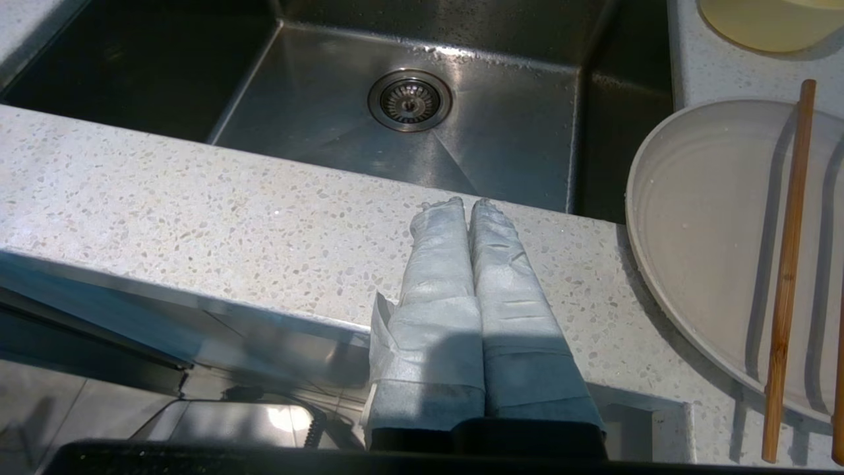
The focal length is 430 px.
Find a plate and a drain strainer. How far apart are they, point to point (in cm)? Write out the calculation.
Plate: at (707, 182), depth ~ 26.5 cm
Drain strainer: at (409, 94), depth ~ 59.0 cm
Offset in the image plane ~ 25.8 cm
Depth offset = 59.0 - 26.5 = 32.5 cm
Distance = sqrt(offset in the image plane**2 + depth offset**2) = sqrt(25.8**2 + 32.5**2) = 41.5 cm
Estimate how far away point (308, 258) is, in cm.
23.4
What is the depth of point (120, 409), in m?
0.962
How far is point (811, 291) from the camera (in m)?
0.236
